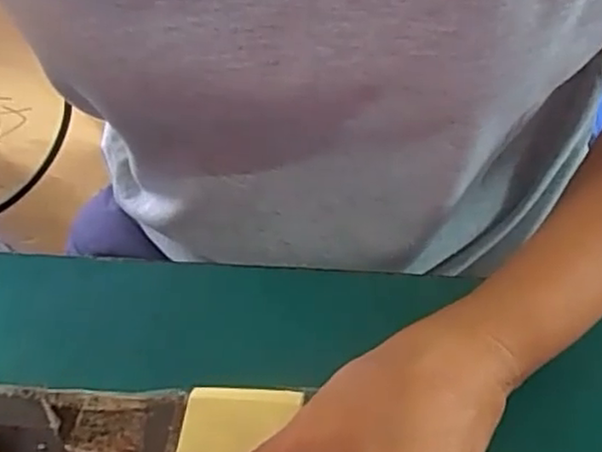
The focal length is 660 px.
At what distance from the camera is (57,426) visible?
1.031 ft

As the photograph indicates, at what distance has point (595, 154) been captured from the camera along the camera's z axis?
0.303 metres

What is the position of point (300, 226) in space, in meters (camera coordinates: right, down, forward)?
(0.000, 0.000, 0.364)

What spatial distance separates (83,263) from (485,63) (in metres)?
0.237

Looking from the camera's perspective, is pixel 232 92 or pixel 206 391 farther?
pixel 206 391

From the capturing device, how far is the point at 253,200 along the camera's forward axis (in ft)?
1.217

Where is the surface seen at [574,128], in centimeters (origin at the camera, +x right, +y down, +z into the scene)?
(15.8, -5.6, 36.3)

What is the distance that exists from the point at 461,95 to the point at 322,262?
0.163m

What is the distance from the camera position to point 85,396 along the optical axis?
32.1cm

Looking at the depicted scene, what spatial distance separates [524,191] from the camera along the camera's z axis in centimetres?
37.7

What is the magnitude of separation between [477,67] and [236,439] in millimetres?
188

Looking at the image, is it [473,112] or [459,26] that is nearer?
[459,26]

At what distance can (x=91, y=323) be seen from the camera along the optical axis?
0.353 meters

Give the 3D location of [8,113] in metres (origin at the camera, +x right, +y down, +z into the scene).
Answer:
(-0.398, -0.158, 0.942)

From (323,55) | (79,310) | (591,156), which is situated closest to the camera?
(323,55)

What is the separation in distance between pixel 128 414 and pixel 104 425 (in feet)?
0.035

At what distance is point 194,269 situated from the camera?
14.47 inches

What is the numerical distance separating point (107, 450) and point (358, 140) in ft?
0.567

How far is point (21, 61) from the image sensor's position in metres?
0.949

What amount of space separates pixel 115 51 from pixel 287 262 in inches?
6.93

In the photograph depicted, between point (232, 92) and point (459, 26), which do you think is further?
point (232, 92)

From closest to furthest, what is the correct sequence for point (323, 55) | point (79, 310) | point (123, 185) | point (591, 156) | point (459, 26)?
point (459, 26) < point (323, 55) < point (591, 156) < point (79, 310) < point (123, 185)

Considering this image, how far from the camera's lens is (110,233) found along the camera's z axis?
53.4cm
